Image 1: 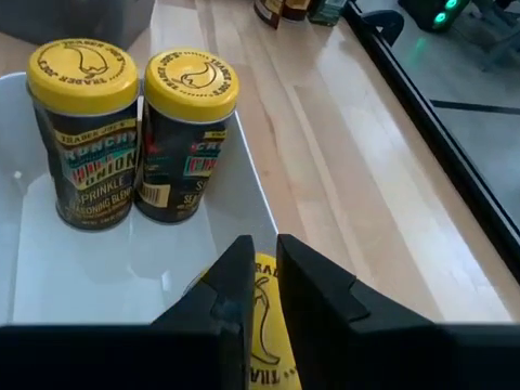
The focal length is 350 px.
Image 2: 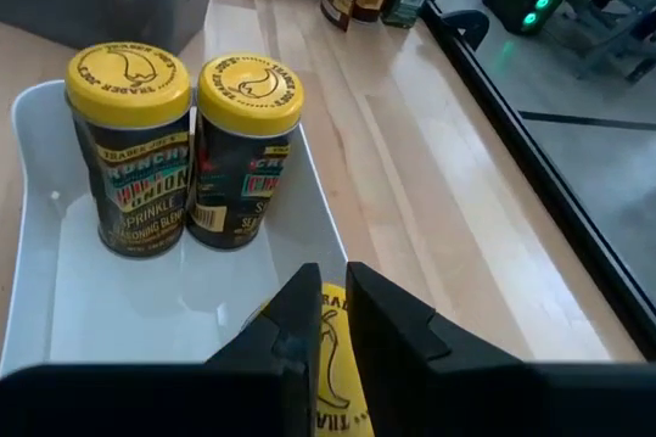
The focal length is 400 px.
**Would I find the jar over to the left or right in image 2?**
left

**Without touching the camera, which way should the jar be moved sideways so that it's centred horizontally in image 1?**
right

